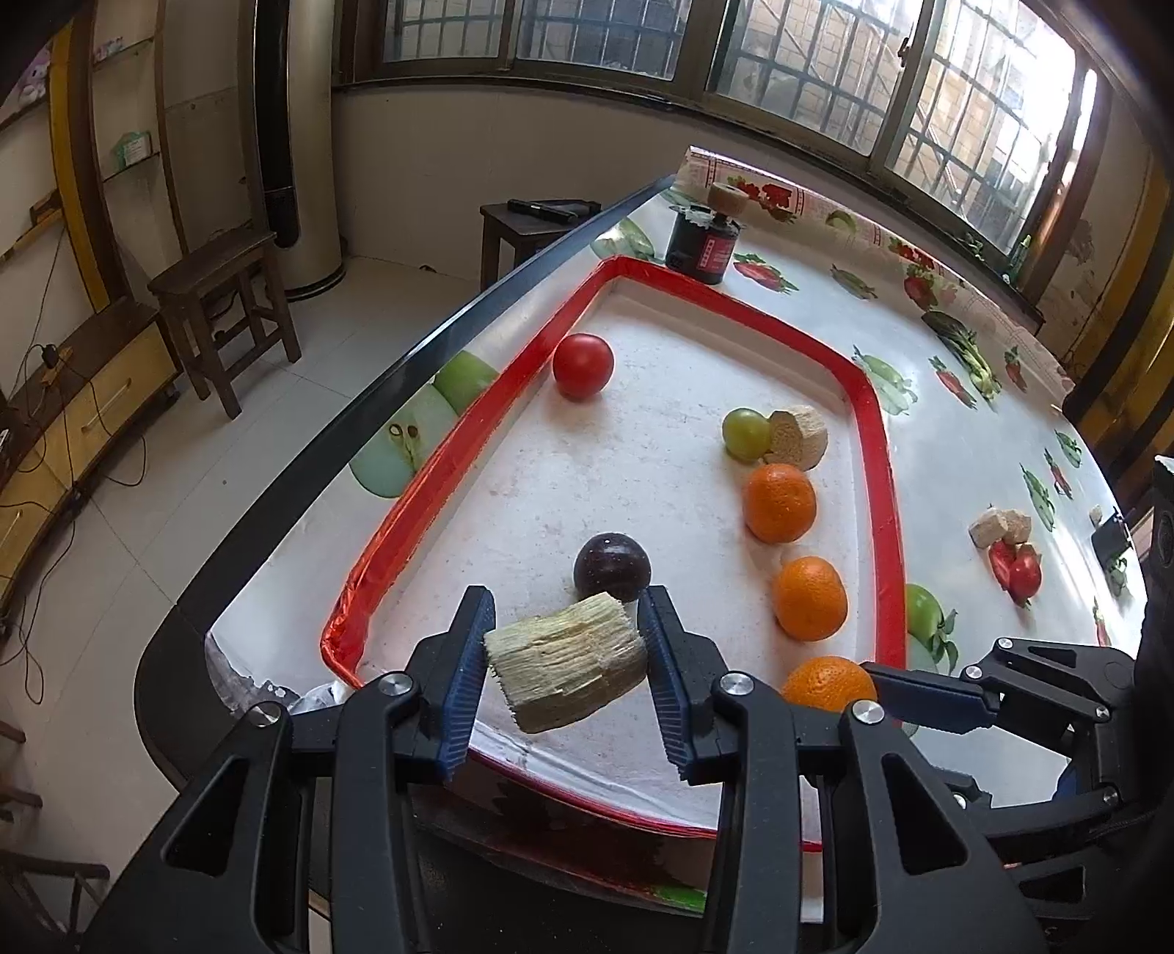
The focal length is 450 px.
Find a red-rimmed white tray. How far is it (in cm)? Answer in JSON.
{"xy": [532, 472], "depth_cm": 19.9}
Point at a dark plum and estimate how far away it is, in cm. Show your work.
Location: (613, 564)
Opposite edges: (574, 564), (650, 570)
Size in pixels = sqrt((650 - 574)^2 + (570 - 564)^2) = 76 px
Physical size ≈ 2.7 cm
Depth = focal length * physical size / size in pixels = 450 * 2.7 / 76 = 16.0 cm
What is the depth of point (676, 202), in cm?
48.8
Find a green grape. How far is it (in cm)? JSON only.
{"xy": [743, 428], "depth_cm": 21.1}
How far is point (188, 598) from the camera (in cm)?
13.6
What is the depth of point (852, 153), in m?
0.91
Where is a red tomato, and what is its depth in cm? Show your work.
Location: (585, 362)
Opposite edges: (552, 366), (613, 366)
Size in pixels = 613 - 552 = 61 px
Physical size ≈ 3.1 cm
Depth = focal length * physical size / size in pixels = 450 * 3.1 / 61 = 22.9 cm
